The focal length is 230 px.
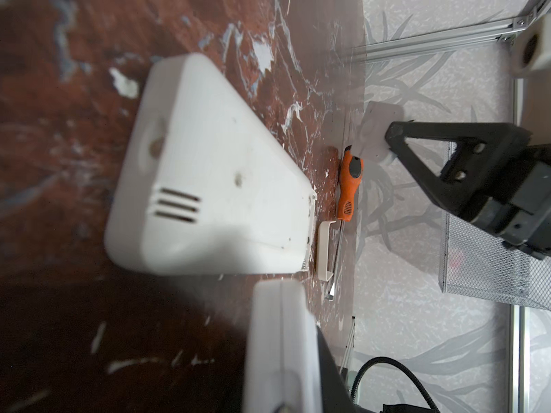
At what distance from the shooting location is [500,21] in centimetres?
52.6

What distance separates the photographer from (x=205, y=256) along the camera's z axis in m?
0.06

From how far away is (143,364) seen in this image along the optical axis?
6.4 cm

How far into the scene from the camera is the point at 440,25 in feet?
1.87

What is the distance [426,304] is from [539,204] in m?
0.57

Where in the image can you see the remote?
(279, 353)

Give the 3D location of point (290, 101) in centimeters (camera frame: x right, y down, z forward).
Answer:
(1.0, -6.3, 14.8)

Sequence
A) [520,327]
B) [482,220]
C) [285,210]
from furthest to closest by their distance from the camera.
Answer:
[520,327]
[482,220]
[285,210]

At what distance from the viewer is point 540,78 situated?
151 millimetres

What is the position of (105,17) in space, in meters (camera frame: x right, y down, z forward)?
(-0.037, -0.038, 0.052)

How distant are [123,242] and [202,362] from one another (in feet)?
0.19

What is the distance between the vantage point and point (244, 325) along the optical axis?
11.1cm

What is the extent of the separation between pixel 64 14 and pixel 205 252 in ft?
0.17

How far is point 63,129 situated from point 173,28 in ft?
0.14

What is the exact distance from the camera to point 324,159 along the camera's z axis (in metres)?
0.24

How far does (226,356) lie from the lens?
9.9 cm

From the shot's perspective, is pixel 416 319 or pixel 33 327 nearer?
pixel 33 327

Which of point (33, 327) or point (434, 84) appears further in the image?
point (434, 84)
